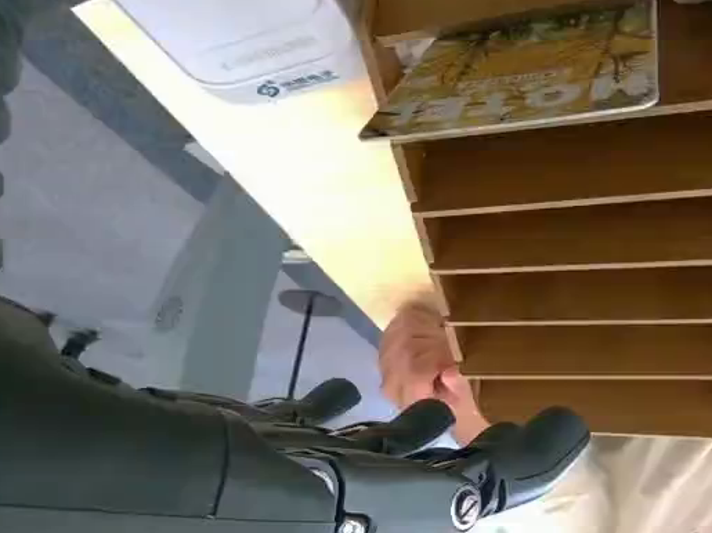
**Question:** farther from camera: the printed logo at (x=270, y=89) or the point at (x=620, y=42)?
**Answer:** The printed logo at (x=270, y=89).

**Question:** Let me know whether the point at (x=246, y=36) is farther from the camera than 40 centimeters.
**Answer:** No.

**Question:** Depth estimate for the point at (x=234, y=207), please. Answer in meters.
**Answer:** Around 1.438 meters.

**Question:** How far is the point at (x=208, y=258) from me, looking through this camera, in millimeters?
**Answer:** Around 1385 millimeters.

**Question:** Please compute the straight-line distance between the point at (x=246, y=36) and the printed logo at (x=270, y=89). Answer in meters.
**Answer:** Around 0.029 meters.

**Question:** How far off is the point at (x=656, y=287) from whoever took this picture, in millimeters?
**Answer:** Around 196 millimeters.

